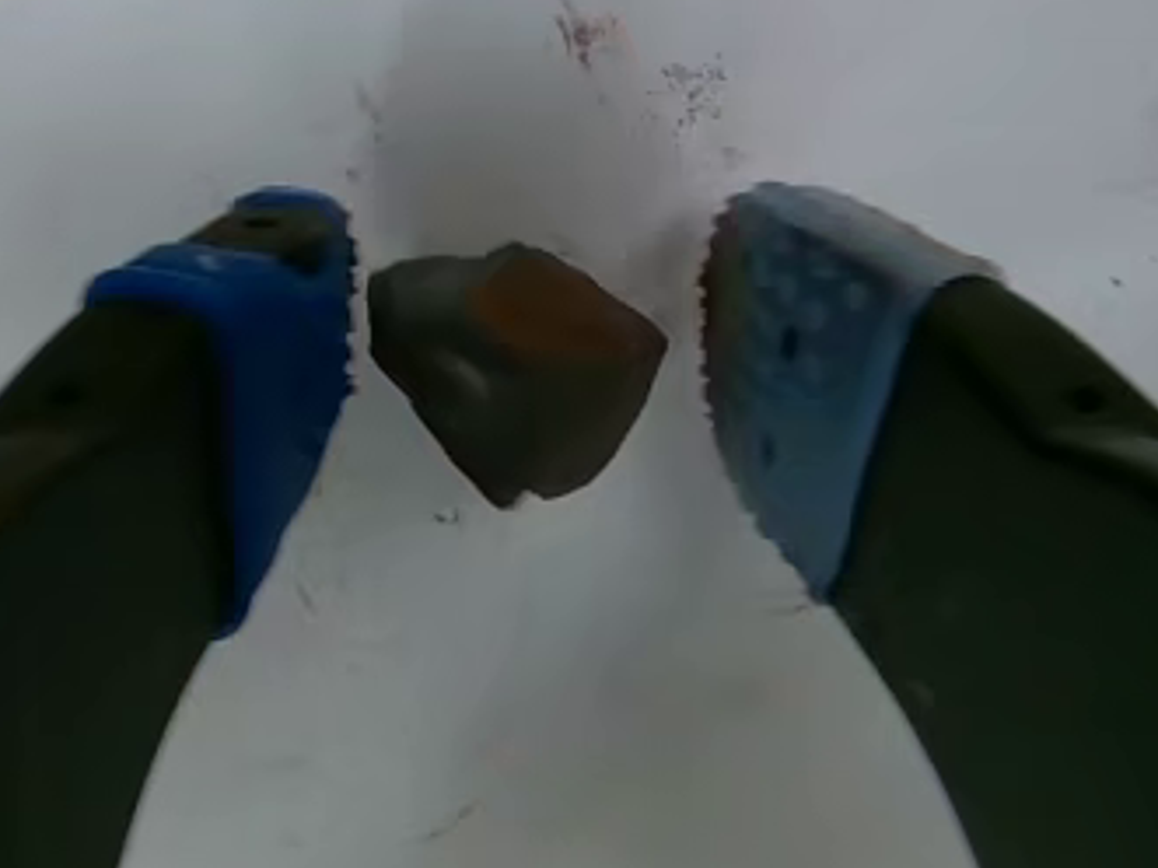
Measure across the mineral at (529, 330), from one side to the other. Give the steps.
True size ≈ 2.0 cm
Edge pixels: (432, 428), (585, 274)
Size in pixels = √((585 - 432)² + (428 - 274)²) = 217 px
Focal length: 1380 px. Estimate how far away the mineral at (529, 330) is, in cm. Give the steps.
Distance = focal length · true size / size in pixels = 1380 · 2.0 / 217 = 12.7 cm
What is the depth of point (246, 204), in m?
0.120
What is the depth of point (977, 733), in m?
0.101
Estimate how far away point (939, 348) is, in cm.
10.1
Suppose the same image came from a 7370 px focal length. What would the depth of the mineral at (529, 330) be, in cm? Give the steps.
Distance = focal length · true size / size in pixels = 7370 · 2.0 / 217 = 67.9 cm
